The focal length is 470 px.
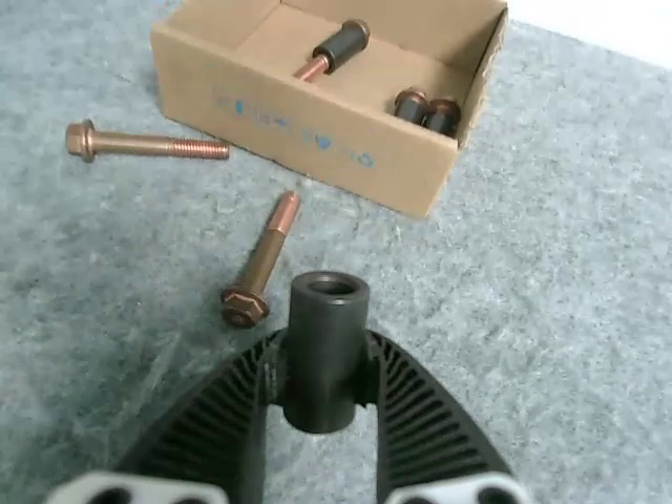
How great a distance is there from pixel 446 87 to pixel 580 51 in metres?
0.14

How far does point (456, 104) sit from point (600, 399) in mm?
173

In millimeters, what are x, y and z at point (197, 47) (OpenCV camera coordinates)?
(-67, -92, 213)

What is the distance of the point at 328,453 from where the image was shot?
0.567 feet

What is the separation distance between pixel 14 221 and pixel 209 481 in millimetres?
186

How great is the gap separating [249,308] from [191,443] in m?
0.11

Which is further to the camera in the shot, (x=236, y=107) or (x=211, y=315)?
(x=236, y=107)

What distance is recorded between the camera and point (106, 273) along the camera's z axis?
199 mm

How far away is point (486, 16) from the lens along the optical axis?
0.981ft

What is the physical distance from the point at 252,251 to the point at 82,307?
72mm

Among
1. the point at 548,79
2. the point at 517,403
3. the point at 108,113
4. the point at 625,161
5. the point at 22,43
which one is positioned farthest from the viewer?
the point at 548,79

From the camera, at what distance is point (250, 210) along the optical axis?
23.1cm

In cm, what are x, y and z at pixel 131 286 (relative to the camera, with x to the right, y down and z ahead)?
(-9.0, 1.4, 19.8)

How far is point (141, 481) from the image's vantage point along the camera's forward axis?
0.228 ft

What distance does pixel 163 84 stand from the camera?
0.24 meters

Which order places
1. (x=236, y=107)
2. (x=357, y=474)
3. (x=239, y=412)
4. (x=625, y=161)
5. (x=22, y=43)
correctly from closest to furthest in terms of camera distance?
1. (x=239, y=412)
2. (x=357, y=474)
3. (x=236, y=107)
4. (x=22, y=43)
5. (x=625, y=161)

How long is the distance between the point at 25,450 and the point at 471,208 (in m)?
0.22

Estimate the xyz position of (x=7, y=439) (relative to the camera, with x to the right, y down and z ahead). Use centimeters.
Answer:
(-11.5, 6.3, 15.9)

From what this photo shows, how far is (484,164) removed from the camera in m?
0.28

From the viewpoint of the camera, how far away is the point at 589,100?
0.34 metres

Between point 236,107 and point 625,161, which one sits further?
point 625,161

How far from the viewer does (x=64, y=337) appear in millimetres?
181

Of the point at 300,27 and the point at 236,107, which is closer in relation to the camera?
the point at 236,107
